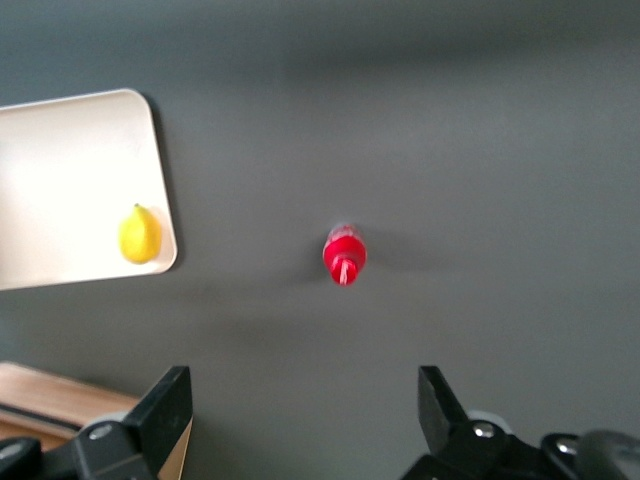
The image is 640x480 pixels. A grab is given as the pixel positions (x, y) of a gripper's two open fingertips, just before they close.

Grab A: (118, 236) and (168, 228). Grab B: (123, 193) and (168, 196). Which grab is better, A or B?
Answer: A

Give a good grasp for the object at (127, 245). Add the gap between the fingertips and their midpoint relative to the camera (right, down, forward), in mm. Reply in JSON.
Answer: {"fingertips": [[116, 239], [172, 239]], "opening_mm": 87, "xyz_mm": [-267, -2, 568]}

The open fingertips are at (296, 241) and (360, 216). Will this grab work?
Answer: No

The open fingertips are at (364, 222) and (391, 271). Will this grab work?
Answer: No

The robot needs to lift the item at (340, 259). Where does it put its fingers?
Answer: [[320, 258], [369, 262]]

